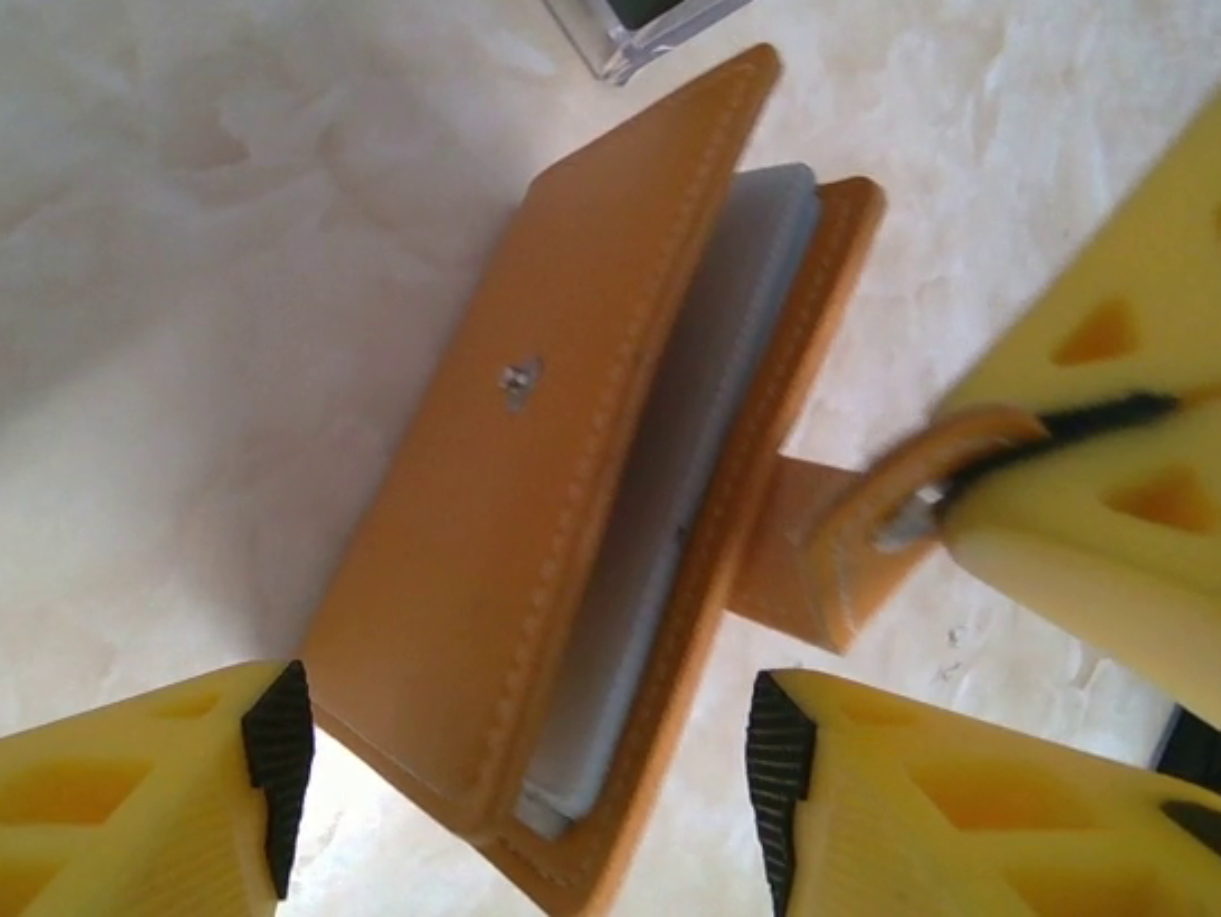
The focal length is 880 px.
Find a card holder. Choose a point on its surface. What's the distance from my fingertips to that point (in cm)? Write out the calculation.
Where the fingertips would meet: pixel (531, 708), depth ≈ 9.4 cm
Card holder: pixel (437, 643), depth ≈ 11.1 cm
Ahead = object depth − fingertip depth = 11.1 − 9.4 = 1.7 cm
Right of the fingertips ≈ -1.2 cm
Down from the fingertips ≈ -0.2 cm
Straight-line distance = √(ahead² + right² + down²) = √(1.7² + (-1.2)² + (-0.2)²) = 2.1 cm
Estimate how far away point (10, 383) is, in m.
0.13
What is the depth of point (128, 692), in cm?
14.0
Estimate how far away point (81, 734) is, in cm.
7.3
